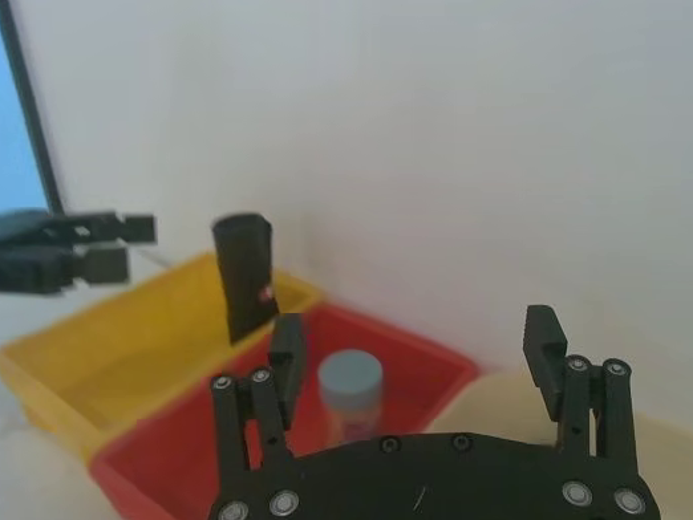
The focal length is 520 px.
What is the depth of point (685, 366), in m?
0.357
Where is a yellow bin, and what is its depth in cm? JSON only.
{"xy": [94, 373], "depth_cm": 51.0}
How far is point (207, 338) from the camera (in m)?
0.562
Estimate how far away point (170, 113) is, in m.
0.604
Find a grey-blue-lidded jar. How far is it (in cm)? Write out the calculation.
Pixel: (348, 373)
Opposite edges: (322, 400), (381, 390)
Span in the image = sqrt((381 - 322)**2 + (400 - 390)**2) = 60 px
True span ~ 4.5 cm
Distance from the camera = focal length * true span / span in the image = 520 * 4.5 / 60 = 39.0 cm
